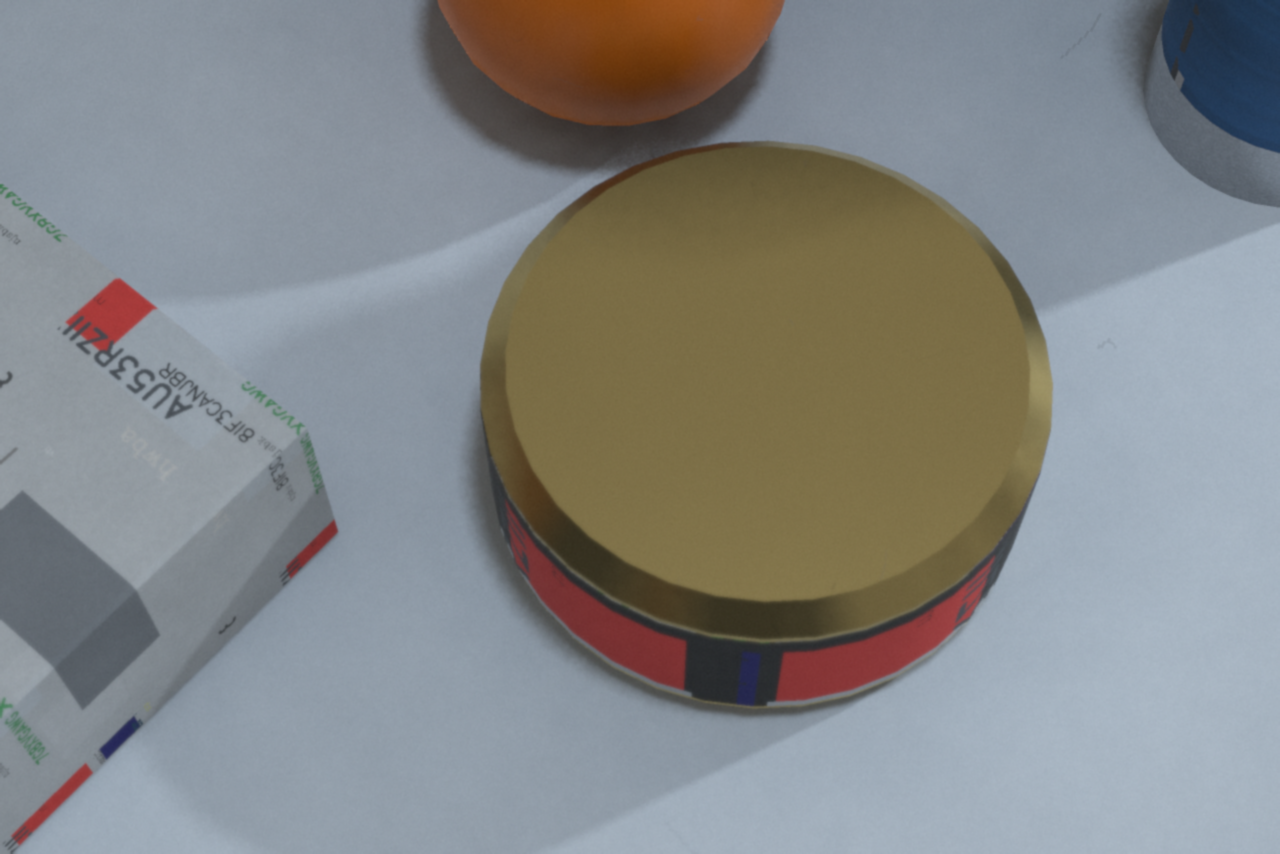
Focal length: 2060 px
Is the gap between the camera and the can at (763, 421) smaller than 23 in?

Yes

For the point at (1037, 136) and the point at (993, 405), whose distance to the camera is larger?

The point at (1037, 136)

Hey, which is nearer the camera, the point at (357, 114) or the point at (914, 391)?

The point at (914, 391)

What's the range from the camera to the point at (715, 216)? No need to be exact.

12 in

